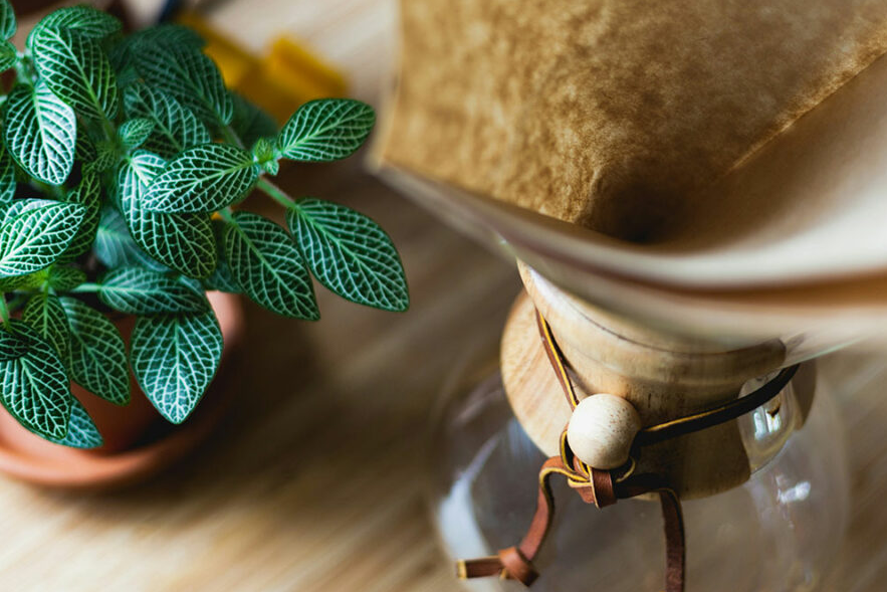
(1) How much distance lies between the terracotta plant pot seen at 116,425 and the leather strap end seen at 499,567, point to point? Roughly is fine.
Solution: 14cm
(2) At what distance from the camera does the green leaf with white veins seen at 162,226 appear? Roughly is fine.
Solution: 49cm
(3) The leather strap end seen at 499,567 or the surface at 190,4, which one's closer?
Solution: The leather strap end seen at 499,567
